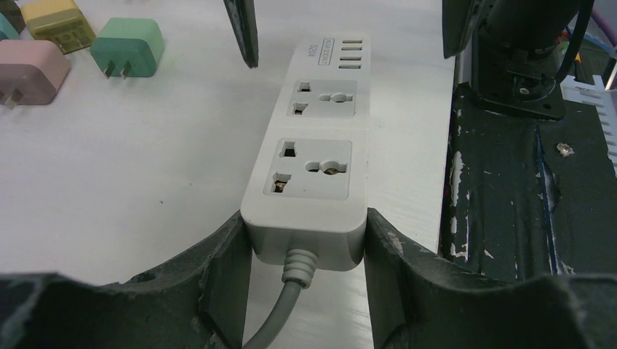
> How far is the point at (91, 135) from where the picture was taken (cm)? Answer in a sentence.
The camera is separated from the point at (91, 135) by 22.4 centimetres.
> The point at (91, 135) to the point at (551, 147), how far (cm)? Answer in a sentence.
A straight line from the point at (91, 135) to the point at (551, 147) would be 33.7 centimetres long.
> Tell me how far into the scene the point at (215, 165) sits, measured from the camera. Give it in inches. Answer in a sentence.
The camera sees the point at (215, 165) at a depth of 8.5 inches.
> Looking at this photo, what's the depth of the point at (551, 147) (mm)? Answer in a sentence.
The z-distance from the camera to the point at (551, 147) is 232 millimetres.
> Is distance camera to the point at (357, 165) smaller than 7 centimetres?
Nope
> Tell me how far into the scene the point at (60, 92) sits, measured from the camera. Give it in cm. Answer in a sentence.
The z-distance from the camera to the point at (60, 92) is 24.5 centimetres.
